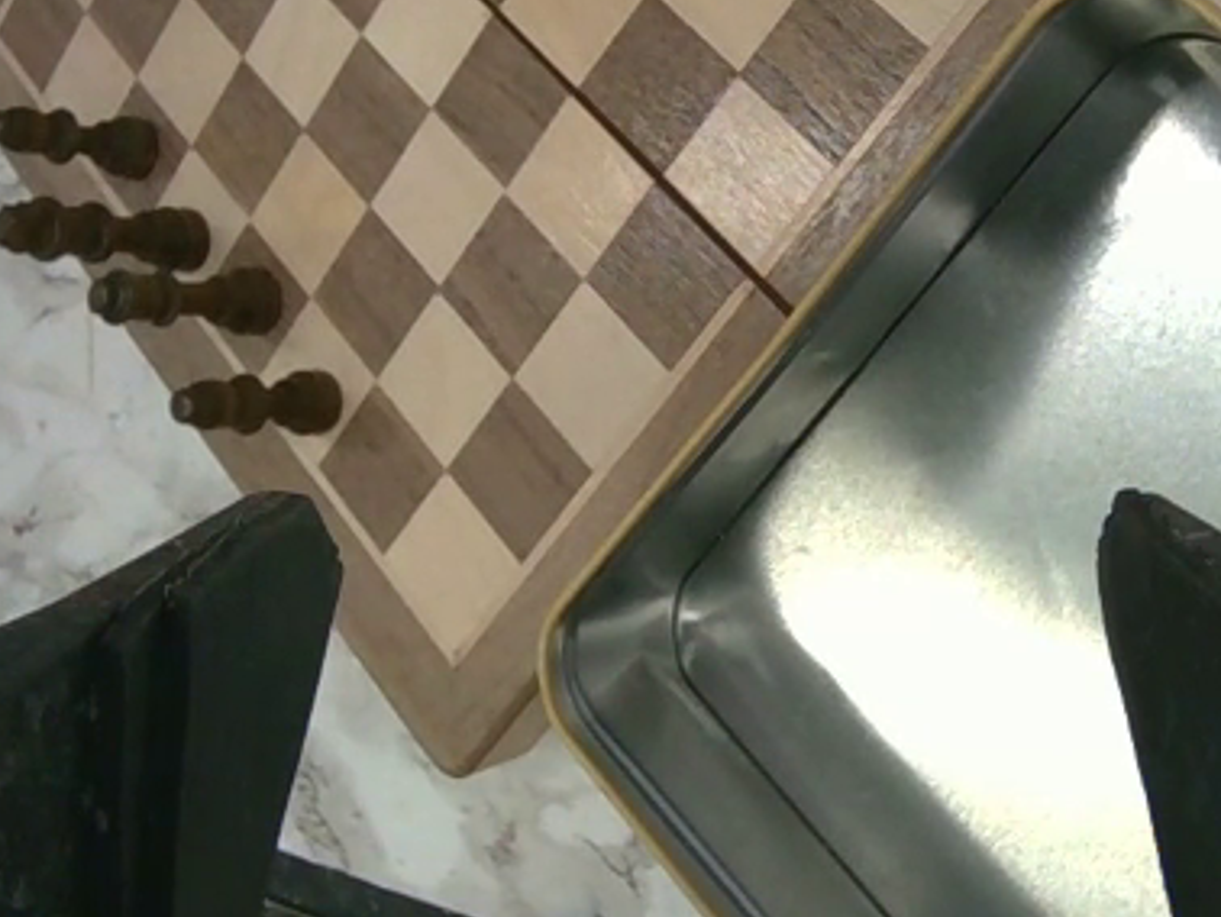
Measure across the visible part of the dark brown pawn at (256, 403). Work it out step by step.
Real size ~ 4.1 cm
Edge pixels: (172, 403), (340, 403)
Size in pixels = 340 - 172 = 168 px
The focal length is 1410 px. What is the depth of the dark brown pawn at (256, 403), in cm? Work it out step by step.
Distance = focal length * real size / size in pixels = 1410 * 4.1 / 168 = 34.4 cm
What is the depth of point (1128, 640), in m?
0.14
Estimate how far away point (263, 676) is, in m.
0.13
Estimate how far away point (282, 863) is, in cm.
39.5
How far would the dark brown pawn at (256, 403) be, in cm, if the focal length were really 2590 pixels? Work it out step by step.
Distance = focal length * real size / size in pixels = 2590 * 4.1 / 168 = 63.2 cm
